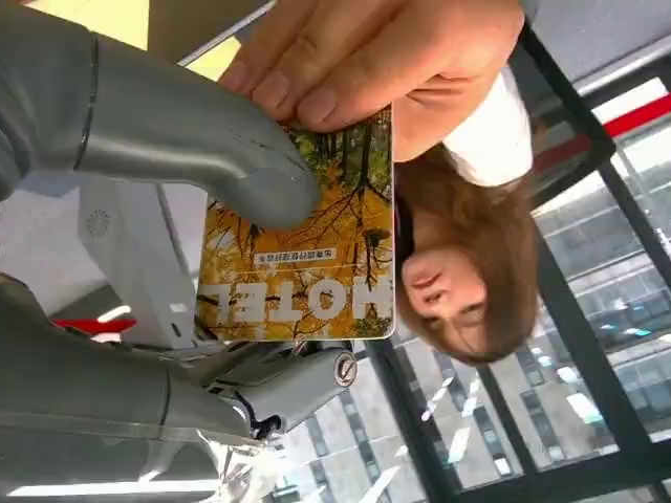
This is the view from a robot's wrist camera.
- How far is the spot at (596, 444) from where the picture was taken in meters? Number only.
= 2.7
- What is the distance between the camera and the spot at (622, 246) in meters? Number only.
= 2.7
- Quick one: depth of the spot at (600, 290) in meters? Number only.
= 2.8
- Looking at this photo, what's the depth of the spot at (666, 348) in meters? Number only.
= 2.6
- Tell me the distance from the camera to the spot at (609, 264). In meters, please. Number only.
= 2.8
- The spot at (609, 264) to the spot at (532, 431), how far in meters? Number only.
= 1.1
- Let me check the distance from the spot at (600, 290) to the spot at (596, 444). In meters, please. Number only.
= 0.9
